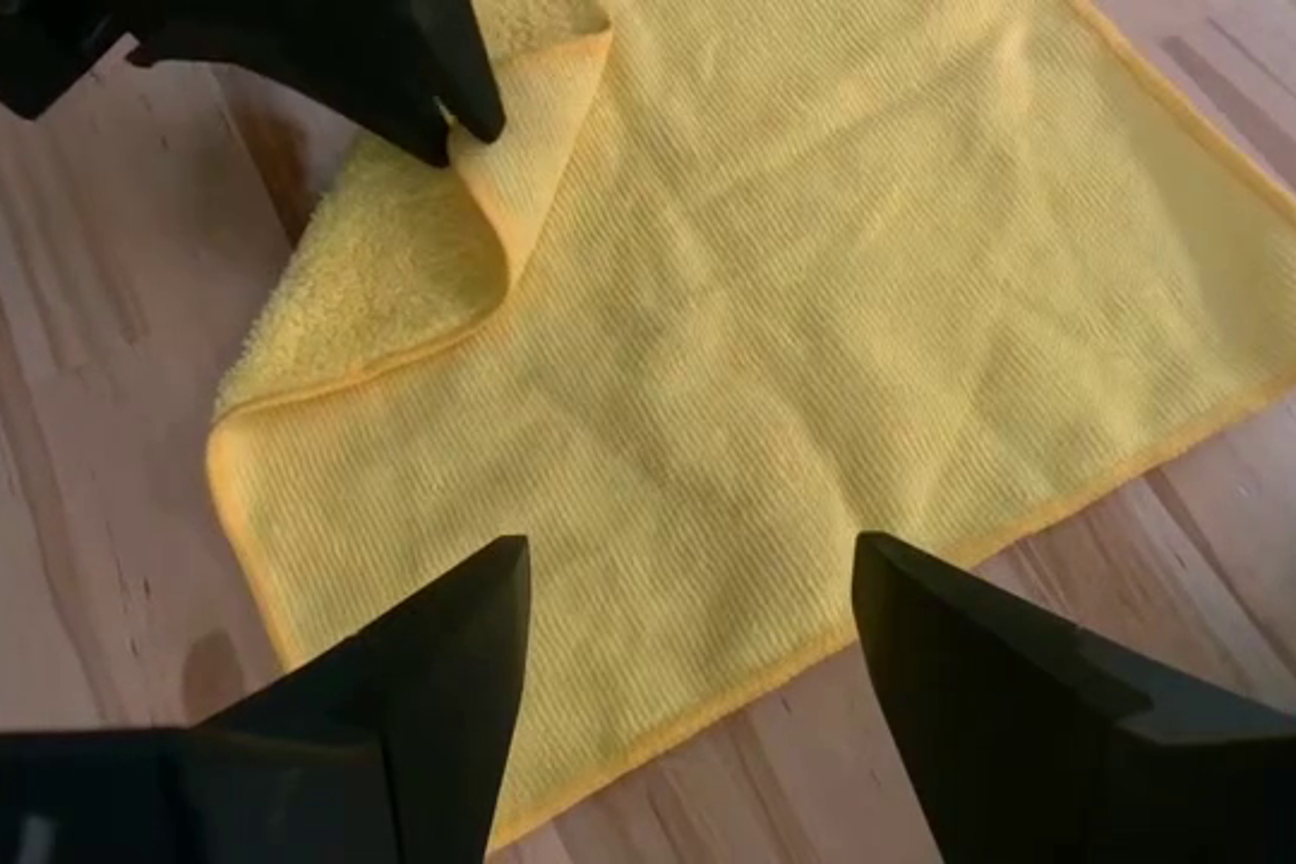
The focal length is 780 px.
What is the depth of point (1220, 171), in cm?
23.0
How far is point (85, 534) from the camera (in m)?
0.219
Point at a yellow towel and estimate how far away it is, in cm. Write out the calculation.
Position in the image: (855, 272)
Edges: (245, 565), (1131, 53)
Apparent span = √((1131 − 245)² + (565 − 53)²) = 1023 px
Real span ≈ 30.9 cm
Distance from the camera = focal length × real span ÷ apparent span = 780 × 30.9 ÷ 1023 = 23.6 cm
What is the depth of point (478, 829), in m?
0.082
